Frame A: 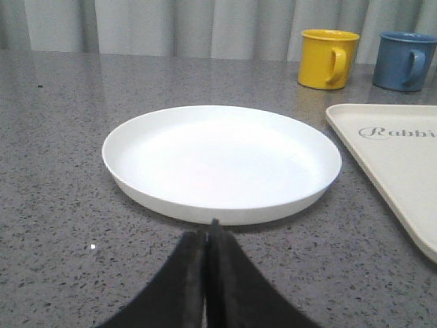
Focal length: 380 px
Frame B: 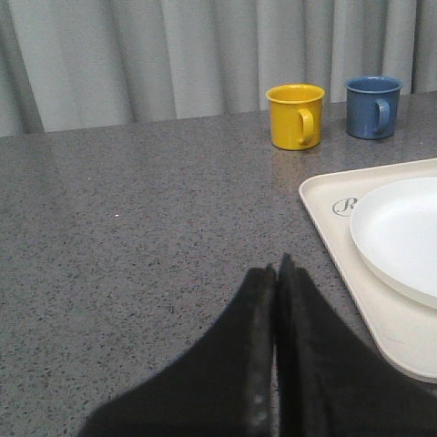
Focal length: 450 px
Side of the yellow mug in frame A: right.
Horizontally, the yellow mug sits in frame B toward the right.
